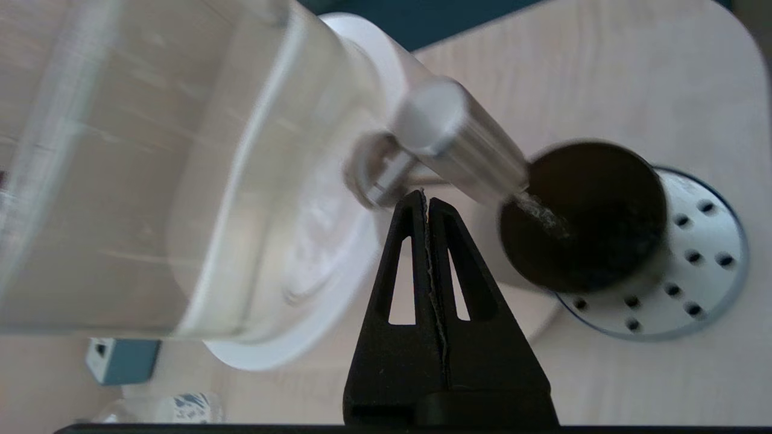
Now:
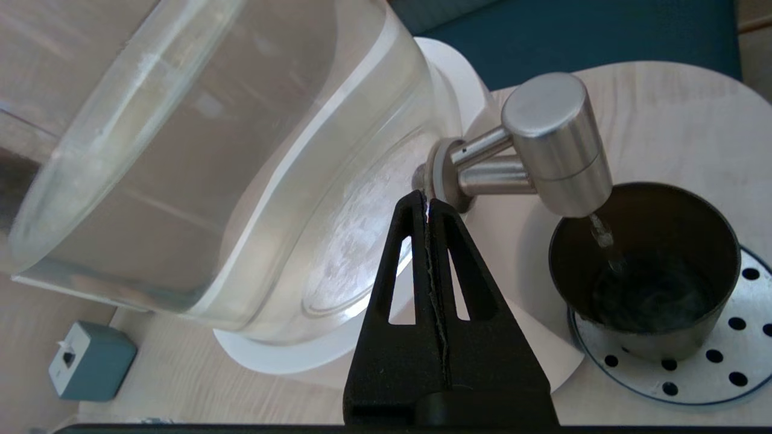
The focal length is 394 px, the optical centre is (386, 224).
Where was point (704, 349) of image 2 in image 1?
[662, 283]
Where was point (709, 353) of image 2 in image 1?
[667, 287]
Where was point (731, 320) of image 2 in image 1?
[685, 254]
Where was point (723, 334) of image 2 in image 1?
[679, 267]
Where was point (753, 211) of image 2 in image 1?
[717, 138]
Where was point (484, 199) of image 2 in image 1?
[427, 183]
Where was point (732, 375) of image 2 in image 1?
[687, 307]
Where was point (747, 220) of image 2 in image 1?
[711, 147]
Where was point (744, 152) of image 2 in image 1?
[709, 75]
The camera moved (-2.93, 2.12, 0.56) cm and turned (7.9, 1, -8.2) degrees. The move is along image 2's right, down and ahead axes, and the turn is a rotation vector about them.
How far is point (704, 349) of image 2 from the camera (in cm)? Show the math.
In image 1: (662, 283)
Lens distortion: small
With the camera's turn undone = (662, 283) rotated by (-7.9, -1, 8.2) degrees = (647, 379)
Shift in x = 647 - 704 = -57 px
Pixels from centre = 647 - 386 = 261 px
Depth = (focal length * move right - pixels from centre * move ahead) / shift = (394 * (-2.93) - 261 * 0.56) / (-57) = (-1154.42 - 146.16) / (-57) = -1300.58 / (-57) = 22.8 cm
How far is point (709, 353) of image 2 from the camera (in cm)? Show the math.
In image 1: (667, 287)
Lens distortion: small
With the camera's turn undone = (667, 287) rotated by (-7.9, -1, 8.2) degrees = (652, 384)
Shift in x = 652 - 709 = -57 px
Pixels from centre = 652 - 386 = 266 px
Depth = (focal length * move right - pixels from centre * move ahead) / shift = (394 * (-2.93) - 266 * 0.56) / (-57) = (-1154.42 - 148.96) / (-57) = -1303.38 / (-57) = 22.9 cm
